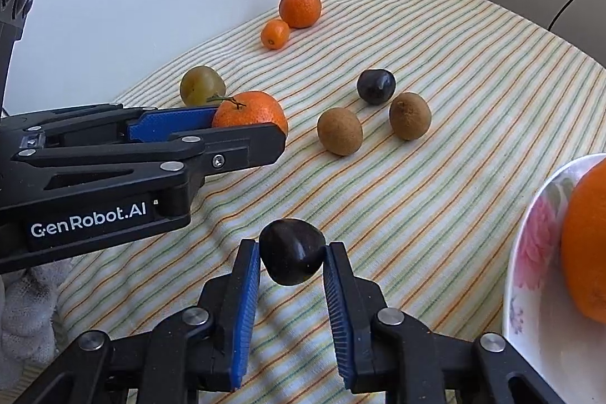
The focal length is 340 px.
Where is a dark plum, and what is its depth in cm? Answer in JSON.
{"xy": [291, 252], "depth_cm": 11.4}
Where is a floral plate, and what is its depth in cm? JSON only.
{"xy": [530, 259], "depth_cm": 11.2}
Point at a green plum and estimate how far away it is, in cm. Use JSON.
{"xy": [201, 85], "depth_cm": 22.9}
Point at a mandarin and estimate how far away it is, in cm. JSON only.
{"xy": [300, 7], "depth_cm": 28.0}
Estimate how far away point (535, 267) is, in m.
0.11
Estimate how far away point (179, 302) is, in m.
0.16
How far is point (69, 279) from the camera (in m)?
0.17
